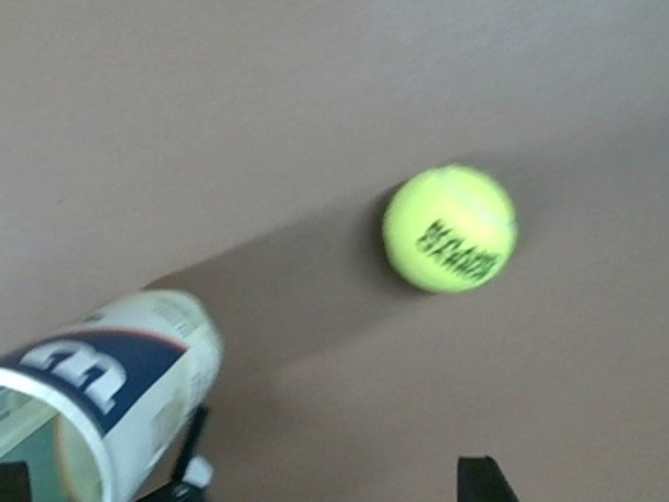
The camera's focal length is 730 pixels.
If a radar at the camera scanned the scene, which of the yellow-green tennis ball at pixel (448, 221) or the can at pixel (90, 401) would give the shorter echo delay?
The can

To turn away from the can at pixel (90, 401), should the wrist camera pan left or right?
Right

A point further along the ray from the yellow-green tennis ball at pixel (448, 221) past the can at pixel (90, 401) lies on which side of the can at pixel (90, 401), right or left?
Left

